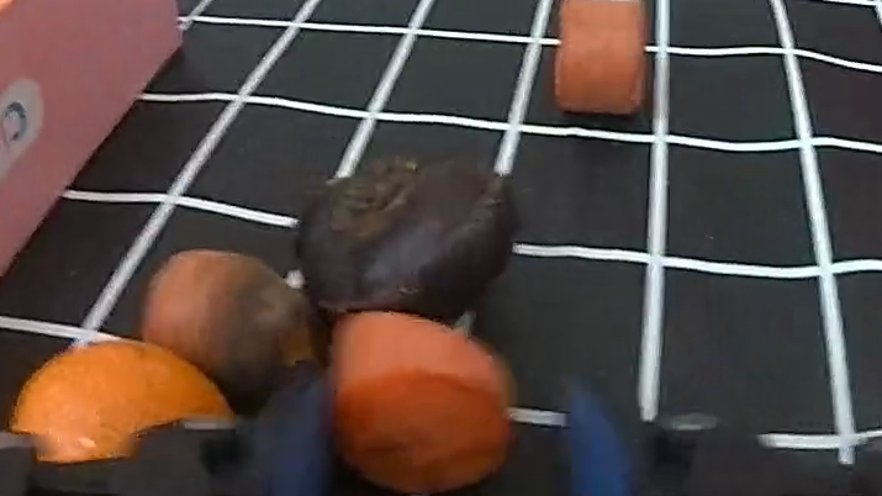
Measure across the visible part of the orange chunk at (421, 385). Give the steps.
True size ≈ 3.1 cm
Edge pixels: (421, 318), (421, 495)
Apparent size = 495 - 318 = 177 px
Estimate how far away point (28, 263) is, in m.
0.206
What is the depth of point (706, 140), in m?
0.235
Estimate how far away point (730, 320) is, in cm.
18.4
